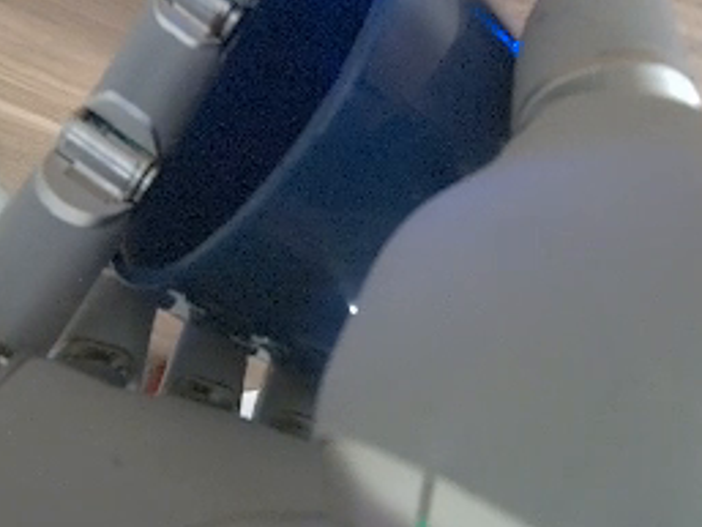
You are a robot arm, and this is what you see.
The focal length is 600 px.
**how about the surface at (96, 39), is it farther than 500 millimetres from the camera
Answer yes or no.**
no

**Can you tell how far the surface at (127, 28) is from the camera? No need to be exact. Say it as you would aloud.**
two hundred seventy-six millimetres

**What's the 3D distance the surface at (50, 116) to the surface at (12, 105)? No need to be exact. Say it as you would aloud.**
thirty-four millimetres

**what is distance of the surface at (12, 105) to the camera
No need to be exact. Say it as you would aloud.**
three hundred seventy-four millimetres

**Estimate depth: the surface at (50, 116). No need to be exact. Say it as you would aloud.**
three hundred sixty-four millimetres

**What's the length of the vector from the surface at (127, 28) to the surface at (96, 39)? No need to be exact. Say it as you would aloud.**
twenty-five millimetres

